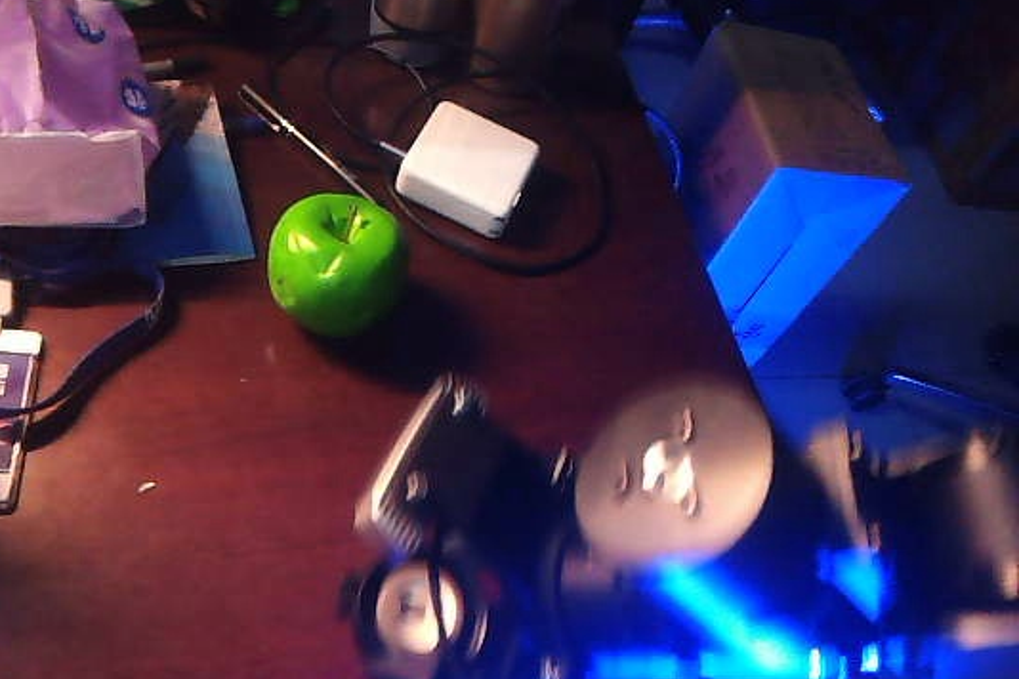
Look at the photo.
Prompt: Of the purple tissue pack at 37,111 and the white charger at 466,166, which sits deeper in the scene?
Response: the white charger

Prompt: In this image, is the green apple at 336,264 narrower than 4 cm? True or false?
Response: false

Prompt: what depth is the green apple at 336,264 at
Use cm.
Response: 46.4 cm

